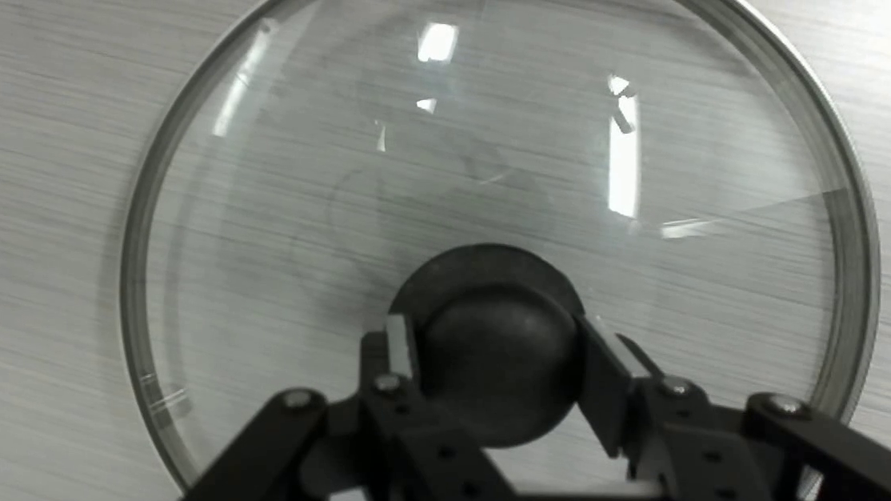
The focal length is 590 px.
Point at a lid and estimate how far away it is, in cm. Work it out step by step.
Location: (607, 131)
Endpoints: (123, 252), (862, 178)
Size in the image = sqrt((862 - 123)**2 + (252 - 178)**2) = 743 px
Actual size ~ 26.1 cm
Distance = focal length * actual size / size in the image = 590 * 26.1 / 743 = 20.7 cm
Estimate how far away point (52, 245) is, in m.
0.244
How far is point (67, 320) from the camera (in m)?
0.250
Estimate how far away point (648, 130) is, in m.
0.199
